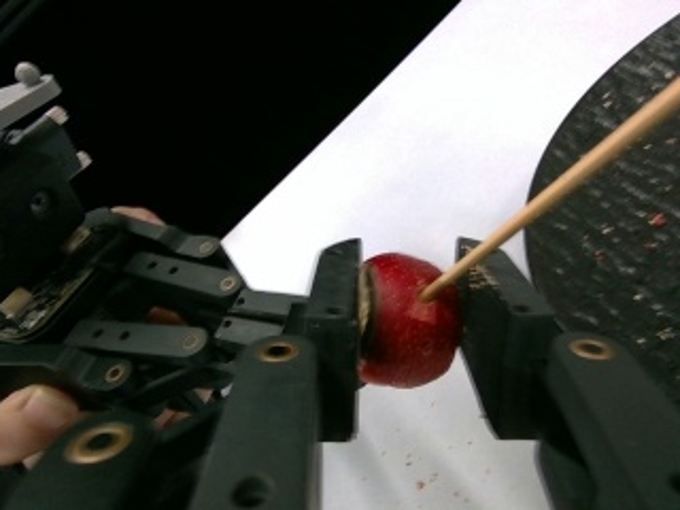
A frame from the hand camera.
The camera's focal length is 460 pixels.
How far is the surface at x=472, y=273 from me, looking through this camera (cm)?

Approximately 9.1 cm

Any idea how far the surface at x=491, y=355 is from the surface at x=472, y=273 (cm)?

Approximately 1.8 cm

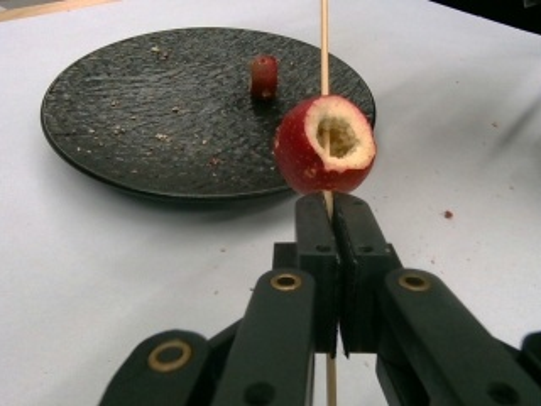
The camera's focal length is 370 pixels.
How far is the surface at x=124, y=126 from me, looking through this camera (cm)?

Approximately 22.8 cm

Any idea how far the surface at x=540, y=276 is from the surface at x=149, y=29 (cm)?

Approximately 37.4 cm

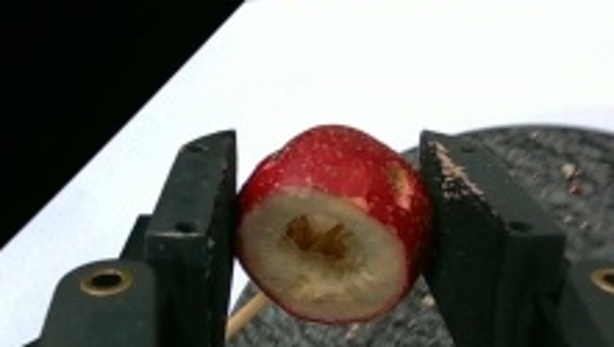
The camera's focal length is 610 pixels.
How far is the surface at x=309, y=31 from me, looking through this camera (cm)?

Approximately 48.1 cm

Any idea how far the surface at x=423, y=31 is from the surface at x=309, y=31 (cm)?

Approximately 11.3 cm

